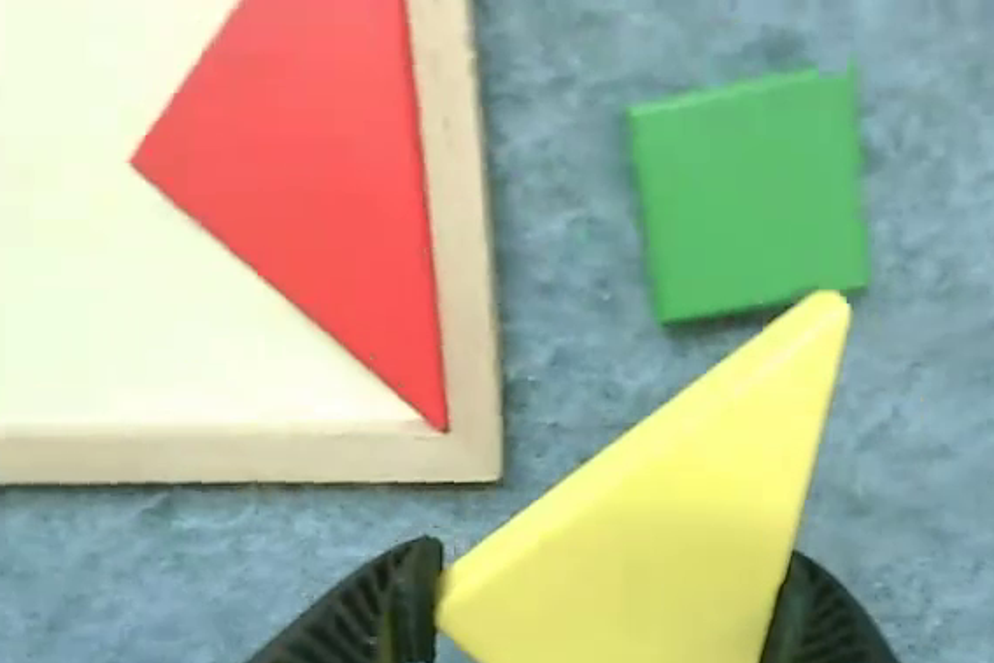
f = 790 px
**To stop the green square from being pushed sideways into the red triangle near 286,144, which side of the green square should a stopper go on, left or right, as the camera sees it?**
left

**If this photo were rotated 180 degrees, would the red triangle near 286,144 end up left of centre?**
no

**If the green square slid sideways at a constant speed, which way, left or right, would get it out of the photo later?**
left

